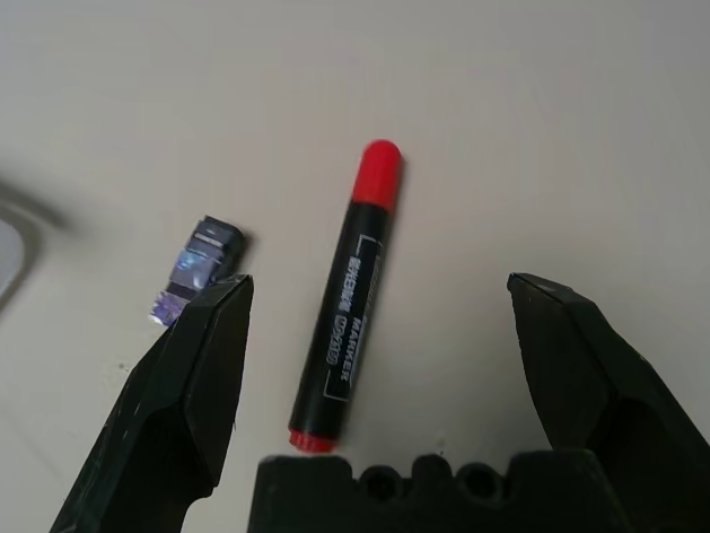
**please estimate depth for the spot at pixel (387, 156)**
7.1 in.

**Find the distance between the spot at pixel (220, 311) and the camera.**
3.8 in.

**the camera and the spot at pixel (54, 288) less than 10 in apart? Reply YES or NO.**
YES.

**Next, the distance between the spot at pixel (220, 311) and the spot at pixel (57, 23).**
8.7 in.

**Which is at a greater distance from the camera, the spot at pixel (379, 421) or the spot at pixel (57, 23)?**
The spot at pixel (57, 23).

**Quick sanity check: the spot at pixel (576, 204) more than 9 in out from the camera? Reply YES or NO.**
NO.

